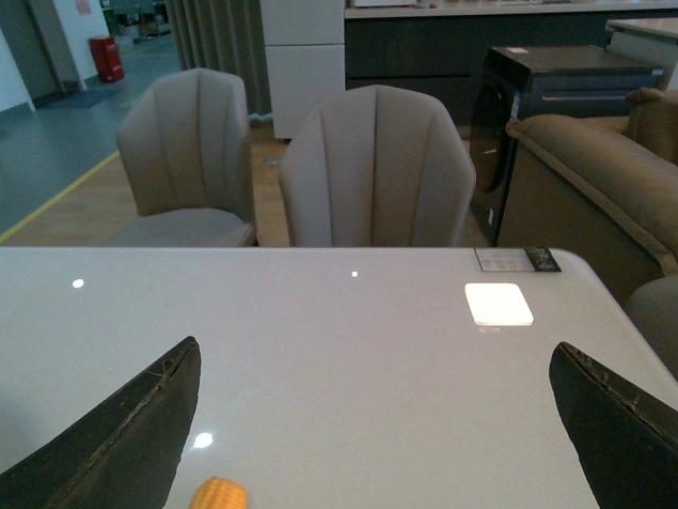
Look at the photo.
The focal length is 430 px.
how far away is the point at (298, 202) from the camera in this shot 104.2 centimeters
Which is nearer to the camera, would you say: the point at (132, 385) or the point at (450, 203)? the point at (132, 385)
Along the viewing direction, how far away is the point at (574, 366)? 9.0 centimeters
